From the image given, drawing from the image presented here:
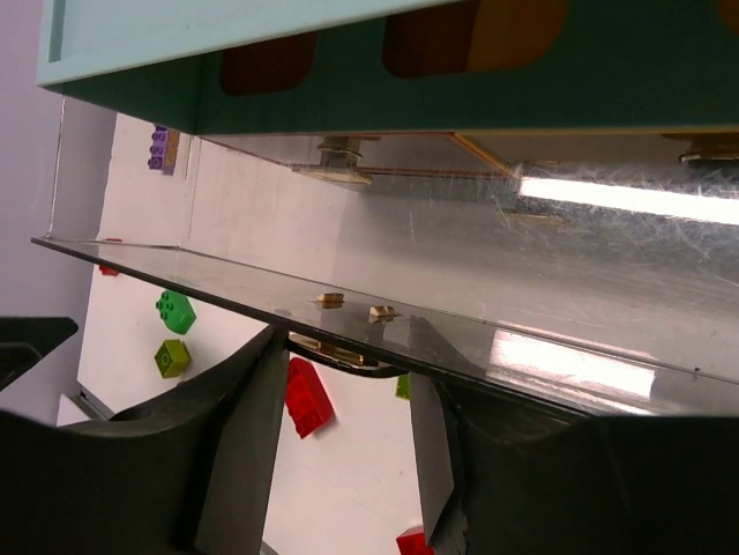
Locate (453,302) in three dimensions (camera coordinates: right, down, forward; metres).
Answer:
(0.060, 0.013, 0.328)

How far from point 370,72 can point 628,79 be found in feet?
0.31

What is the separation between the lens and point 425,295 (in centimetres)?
34.2

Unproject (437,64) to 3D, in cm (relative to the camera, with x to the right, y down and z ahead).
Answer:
(2.4, -8.0, 16.4)

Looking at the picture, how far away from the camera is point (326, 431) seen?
0.39 meters

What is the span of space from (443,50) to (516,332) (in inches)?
7.68

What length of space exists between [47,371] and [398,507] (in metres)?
0.64

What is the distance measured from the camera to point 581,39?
0.439 ft

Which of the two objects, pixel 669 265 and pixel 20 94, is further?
pixel 20 94

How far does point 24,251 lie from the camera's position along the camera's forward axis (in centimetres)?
64.5

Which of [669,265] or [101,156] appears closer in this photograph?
[669,265]

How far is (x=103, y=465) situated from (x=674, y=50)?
0.15 meters

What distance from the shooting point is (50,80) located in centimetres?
18.4

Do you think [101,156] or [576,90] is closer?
[576,90]

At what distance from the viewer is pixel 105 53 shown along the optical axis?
0.16m

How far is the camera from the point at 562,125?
137mm

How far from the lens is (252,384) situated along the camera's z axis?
3.97 inches
